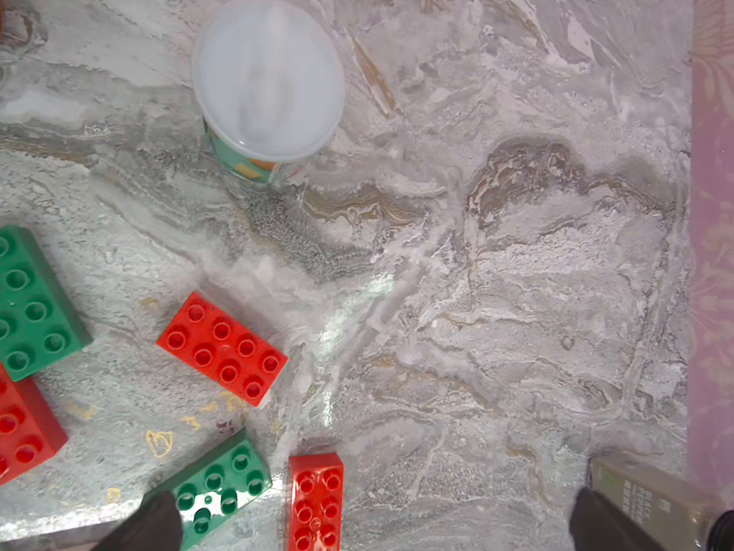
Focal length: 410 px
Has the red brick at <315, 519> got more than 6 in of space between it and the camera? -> Yes
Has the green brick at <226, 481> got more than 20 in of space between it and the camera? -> No
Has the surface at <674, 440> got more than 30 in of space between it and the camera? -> No
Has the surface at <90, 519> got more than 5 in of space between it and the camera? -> Yes
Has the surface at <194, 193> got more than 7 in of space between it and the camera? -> Yes
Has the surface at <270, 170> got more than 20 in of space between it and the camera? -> No
